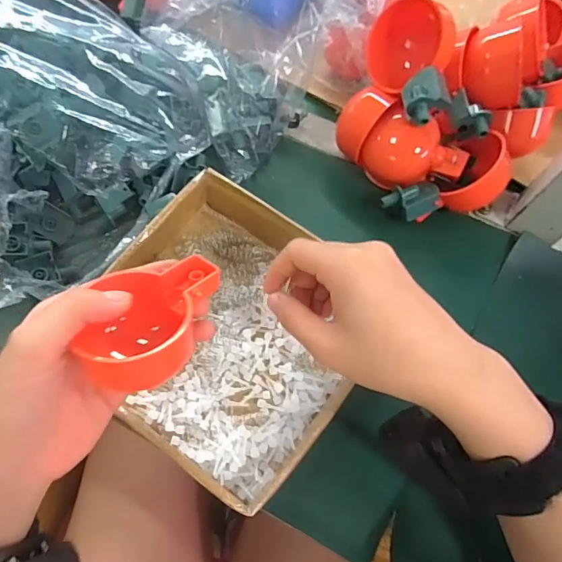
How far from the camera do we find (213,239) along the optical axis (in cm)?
36.0

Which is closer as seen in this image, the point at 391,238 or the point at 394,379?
the point at 394,379

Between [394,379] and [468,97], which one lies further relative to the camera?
[468,97]

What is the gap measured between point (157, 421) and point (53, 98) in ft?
0.891

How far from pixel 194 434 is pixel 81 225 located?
0.214 metres

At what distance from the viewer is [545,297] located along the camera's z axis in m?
0.387

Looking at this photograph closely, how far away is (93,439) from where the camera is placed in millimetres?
219

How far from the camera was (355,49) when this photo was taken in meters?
0.435

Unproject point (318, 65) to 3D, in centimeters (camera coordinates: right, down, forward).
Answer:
(3.1, -20.5, 46.4)

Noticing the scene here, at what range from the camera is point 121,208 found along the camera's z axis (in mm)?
375

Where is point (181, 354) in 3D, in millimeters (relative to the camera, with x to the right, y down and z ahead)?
(-53, 40, 220)

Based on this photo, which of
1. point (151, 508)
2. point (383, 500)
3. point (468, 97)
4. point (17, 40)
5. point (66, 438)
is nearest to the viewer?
point (66, 438)

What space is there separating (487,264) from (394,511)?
223 mm

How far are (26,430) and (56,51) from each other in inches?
12.23

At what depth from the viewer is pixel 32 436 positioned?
0.604 ft

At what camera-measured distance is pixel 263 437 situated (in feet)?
0.984

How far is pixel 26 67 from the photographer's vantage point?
0.330 m

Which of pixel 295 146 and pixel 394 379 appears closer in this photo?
pixel 394 379

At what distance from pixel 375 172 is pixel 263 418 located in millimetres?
235

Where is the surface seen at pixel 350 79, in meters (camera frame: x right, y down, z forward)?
(0.060, -0.185, 0.450)

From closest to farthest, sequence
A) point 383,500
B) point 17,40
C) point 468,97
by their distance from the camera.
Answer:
point 383,500, point 17,40, point 468,97

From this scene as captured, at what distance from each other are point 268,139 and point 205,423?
264 millimetres

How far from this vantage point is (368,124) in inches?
15.40
